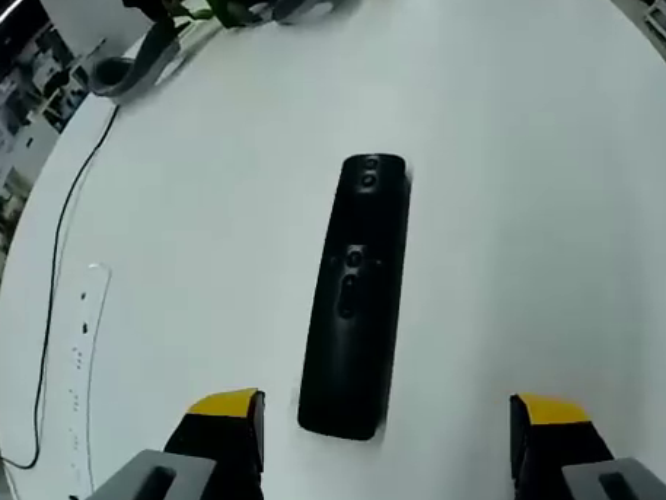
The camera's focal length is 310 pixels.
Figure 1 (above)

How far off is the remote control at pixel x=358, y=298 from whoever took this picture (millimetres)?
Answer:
147
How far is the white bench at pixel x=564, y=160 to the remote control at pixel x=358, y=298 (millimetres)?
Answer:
160
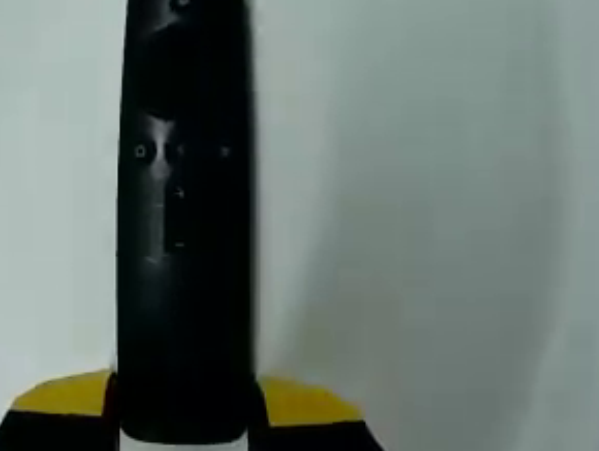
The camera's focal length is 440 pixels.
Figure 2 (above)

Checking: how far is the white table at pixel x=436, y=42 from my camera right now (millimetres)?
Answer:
152
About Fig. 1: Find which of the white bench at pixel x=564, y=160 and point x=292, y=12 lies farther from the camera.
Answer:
point x=292, y=12
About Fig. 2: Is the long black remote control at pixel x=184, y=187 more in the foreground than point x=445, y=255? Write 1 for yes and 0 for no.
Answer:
1
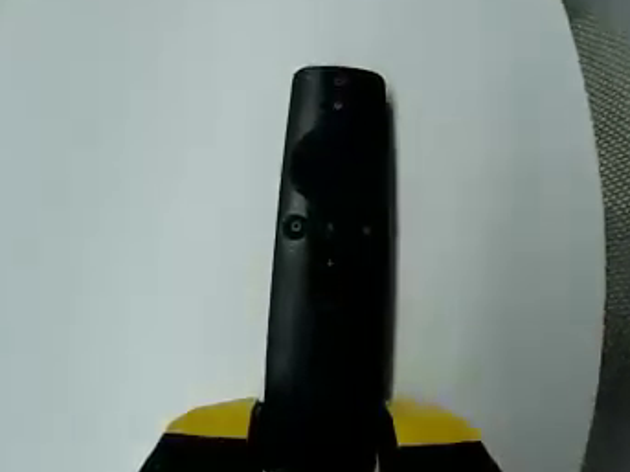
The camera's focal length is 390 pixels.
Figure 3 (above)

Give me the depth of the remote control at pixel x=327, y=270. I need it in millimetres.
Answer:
120
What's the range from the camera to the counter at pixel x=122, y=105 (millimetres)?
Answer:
174
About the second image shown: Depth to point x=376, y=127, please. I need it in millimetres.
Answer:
146
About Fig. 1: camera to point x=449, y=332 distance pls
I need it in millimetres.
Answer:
140
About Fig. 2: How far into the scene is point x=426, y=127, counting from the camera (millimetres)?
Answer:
150
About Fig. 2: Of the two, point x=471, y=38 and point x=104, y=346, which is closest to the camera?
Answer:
point x=104, y=346
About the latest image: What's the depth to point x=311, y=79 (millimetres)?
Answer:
133
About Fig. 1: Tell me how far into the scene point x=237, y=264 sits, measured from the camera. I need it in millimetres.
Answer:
189
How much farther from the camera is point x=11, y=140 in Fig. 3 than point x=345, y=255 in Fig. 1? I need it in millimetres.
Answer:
24
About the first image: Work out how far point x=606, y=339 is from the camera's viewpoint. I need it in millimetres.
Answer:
110
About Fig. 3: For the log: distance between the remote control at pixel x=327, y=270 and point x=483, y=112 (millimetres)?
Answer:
97
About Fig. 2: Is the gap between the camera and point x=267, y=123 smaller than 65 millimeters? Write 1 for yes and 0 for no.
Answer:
0
